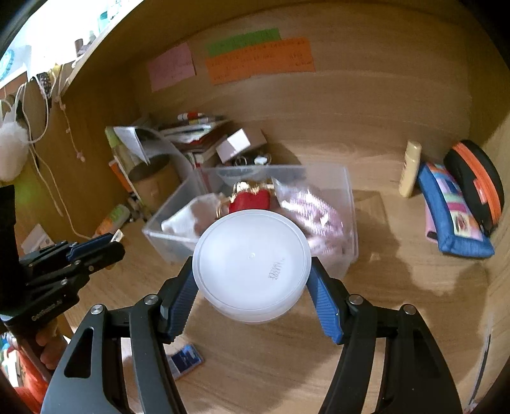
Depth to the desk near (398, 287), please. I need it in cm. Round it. Roughly 18 cm.
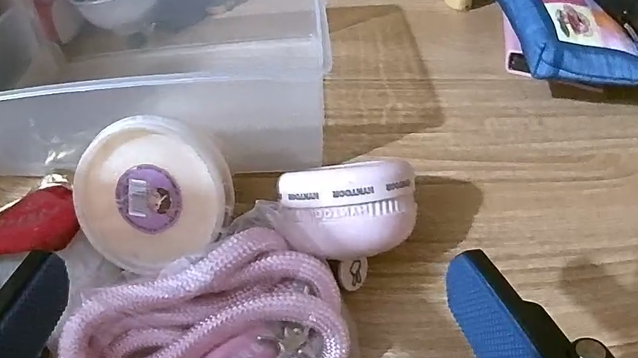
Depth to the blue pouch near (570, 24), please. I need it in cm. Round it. Roughly 23 cm.
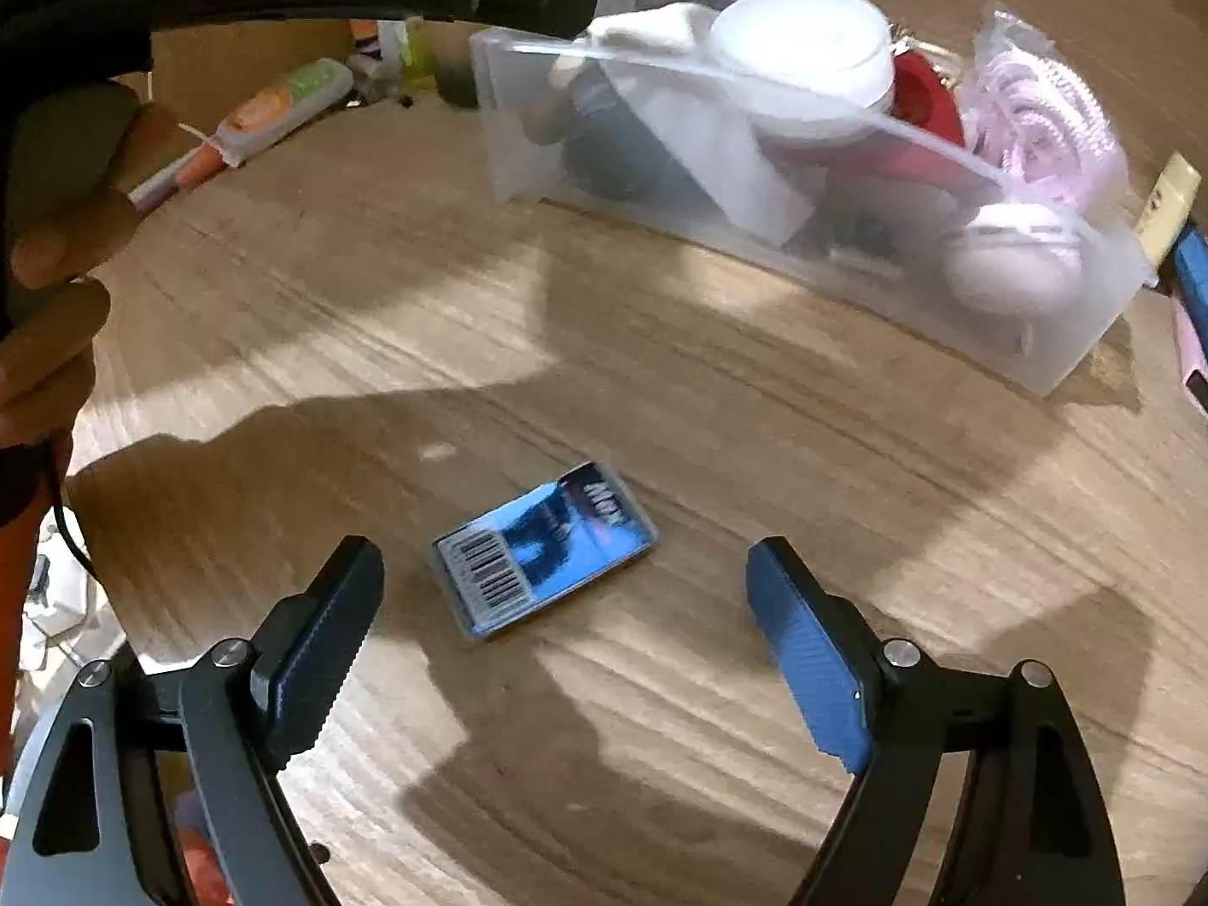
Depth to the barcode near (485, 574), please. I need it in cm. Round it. Roughly 12 cm.
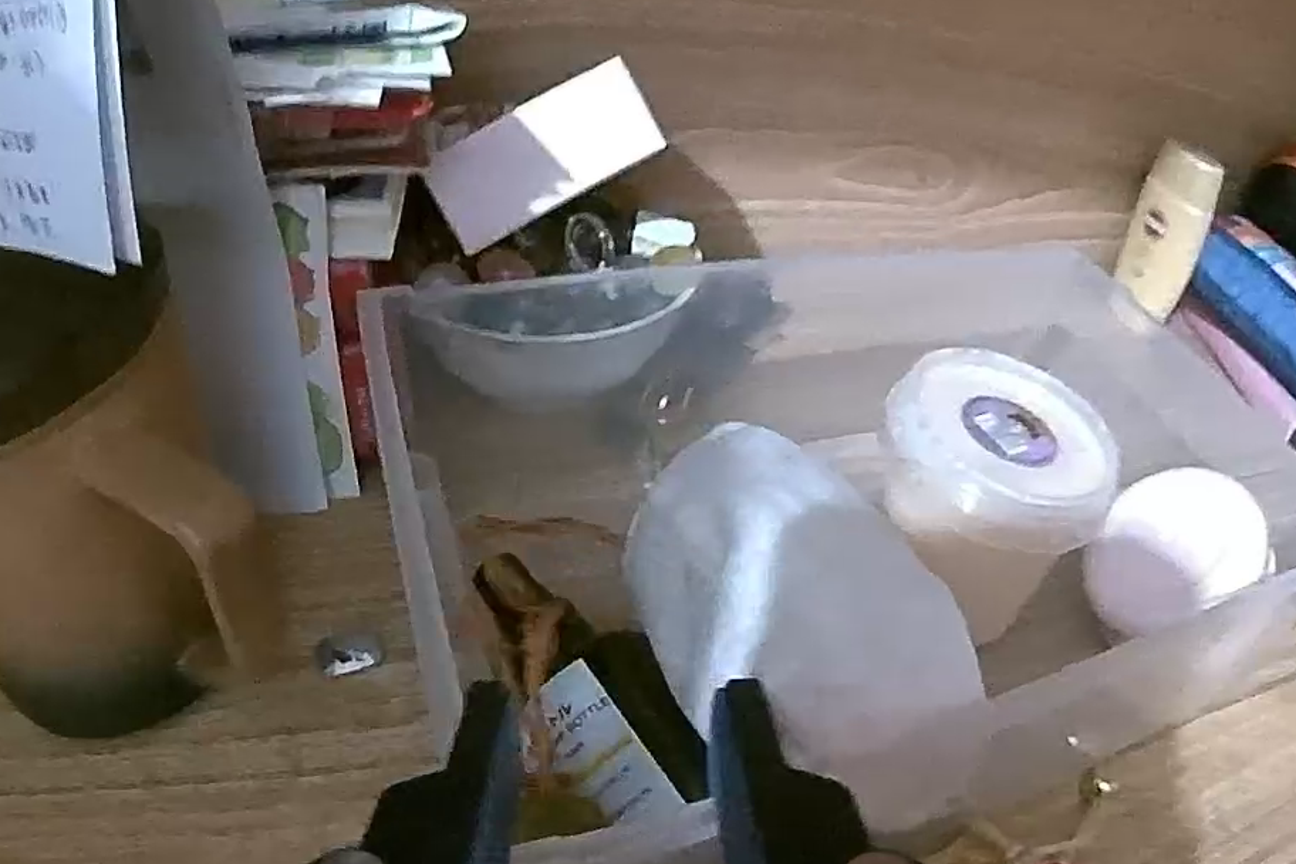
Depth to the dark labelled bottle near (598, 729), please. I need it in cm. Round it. Roughly 17 cm.
